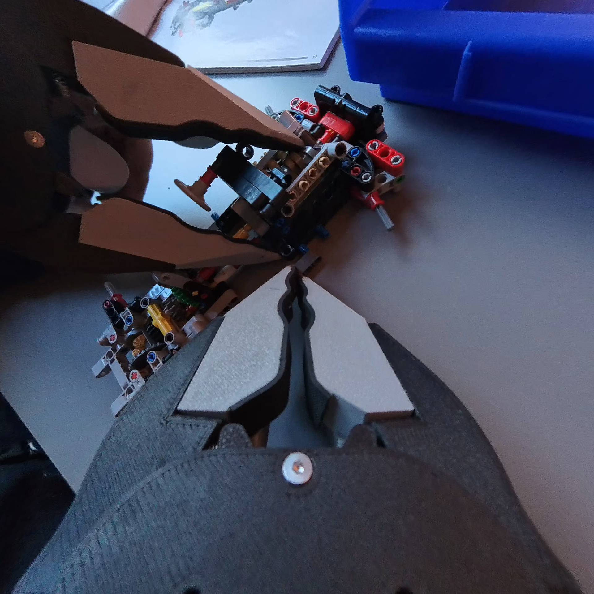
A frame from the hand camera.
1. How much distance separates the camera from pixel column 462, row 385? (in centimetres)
11.6cm
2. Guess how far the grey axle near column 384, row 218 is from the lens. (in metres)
0.138m
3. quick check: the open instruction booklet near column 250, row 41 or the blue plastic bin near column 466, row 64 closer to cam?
The blue plastic bin
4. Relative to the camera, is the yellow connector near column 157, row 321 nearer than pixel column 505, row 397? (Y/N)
N
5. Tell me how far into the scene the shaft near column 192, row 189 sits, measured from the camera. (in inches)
5.5in
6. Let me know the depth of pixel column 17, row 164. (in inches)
3.8in
